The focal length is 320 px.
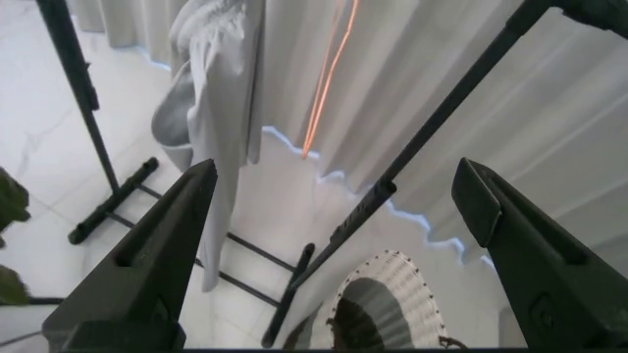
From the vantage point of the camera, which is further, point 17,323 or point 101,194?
point 101,194

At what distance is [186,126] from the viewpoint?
397mm

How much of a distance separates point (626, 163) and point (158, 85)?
1.869 metres

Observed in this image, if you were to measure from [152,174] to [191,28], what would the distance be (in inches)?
42.19

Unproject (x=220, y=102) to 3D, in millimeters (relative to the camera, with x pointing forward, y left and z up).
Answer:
(372, 109, 86)

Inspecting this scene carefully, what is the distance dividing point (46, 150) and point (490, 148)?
5.432ft

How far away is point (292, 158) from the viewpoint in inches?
61.90

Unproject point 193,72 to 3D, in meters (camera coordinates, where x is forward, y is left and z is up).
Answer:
(0.348, 0.132, 0.114)

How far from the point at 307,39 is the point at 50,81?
3.800 feet

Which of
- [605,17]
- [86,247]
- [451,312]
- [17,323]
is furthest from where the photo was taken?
[451,312]

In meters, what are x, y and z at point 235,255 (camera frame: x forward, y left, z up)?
(1.201, 0.293, -0.306)

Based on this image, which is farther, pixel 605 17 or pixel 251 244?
pixel 251 244

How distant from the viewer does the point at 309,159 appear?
62.84 inches

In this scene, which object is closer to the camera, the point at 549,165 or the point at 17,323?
the point at 17,323

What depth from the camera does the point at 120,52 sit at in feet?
5.243

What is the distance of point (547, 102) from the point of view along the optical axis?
36.68 inches

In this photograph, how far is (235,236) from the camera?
48.32 inches

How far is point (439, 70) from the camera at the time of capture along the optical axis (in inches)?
39.42

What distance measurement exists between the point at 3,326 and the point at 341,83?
4.243 ft

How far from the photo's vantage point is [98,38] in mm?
1598

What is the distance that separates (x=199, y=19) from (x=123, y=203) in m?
1.053

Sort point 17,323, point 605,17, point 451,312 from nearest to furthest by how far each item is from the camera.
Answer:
1. point 605,17
2. point 17,323
3. point 451,312

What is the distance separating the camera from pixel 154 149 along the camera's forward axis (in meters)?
1.341
